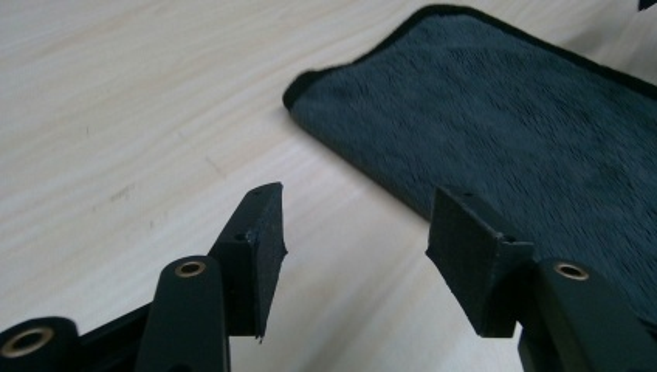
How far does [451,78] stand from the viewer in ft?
0.735

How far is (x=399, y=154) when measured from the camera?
0.606 ft

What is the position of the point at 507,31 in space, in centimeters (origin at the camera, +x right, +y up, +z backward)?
(13.8, 12.0, -25.9)

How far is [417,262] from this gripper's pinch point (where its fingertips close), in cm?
6.0

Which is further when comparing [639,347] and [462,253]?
[462,253]

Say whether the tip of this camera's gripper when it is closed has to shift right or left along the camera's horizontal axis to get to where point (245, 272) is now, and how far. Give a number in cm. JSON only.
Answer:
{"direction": "left", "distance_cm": 2.8}

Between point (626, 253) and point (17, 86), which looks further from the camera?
point (17, 86)

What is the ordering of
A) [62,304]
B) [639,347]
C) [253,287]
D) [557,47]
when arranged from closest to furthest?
[639,347], [253,287], [62,304], [557,47]

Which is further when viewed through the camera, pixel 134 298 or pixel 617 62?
pixel 617 62

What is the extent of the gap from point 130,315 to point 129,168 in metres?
0.137

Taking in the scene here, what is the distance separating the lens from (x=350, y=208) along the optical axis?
171mm

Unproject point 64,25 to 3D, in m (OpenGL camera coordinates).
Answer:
(-0.200, 0.121, -0.252)

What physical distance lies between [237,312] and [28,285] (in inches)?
4.93

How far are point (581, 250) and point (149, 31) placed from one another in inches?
12.23

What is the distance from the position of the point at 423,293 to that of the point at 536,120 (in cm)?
13.7

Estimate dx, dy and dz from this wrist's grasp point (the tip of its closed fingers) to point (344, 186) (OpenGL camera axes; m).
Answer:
(-0.001, 0.007, -0.065)

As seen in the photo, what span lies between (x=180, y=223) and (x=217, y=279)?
10.8 centimetres

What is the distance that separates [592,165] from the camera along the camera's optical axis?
18.8 cm

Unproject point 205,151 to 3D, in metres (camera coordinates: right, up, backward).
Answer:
(-0.069, 0.020, -0.188)

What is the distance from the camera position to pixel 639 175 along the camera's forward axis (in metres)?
0.184

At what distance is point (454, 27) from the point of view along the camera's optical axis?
0.257 meters

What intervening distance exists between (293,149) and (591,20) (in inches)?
11.92

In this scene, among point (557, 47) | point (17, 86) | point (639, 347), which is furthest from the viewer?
point (557, 47)

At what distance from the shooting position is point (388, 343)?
0.136 metres

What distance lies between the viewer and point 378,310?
0.143 m

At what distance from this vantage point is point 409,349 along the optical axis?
0.135m

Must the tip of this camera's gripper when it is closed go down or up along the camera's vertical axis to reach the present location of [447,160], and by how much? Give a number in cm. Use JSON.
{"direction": "up", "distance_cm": 2.2}
